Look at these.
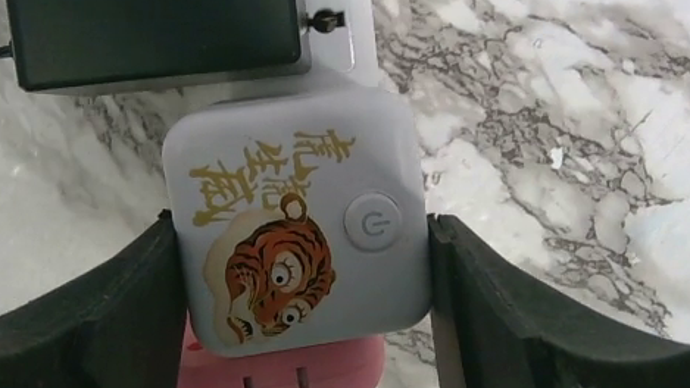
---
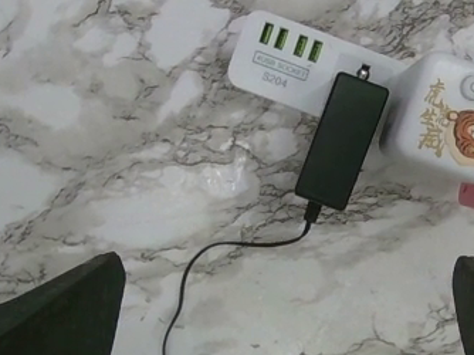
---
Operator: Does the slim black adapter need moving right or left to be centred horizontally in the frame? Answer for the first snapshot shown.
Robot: Right.
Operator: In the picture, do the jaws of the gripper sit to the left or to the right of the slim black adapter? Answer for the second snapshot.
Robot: Left.
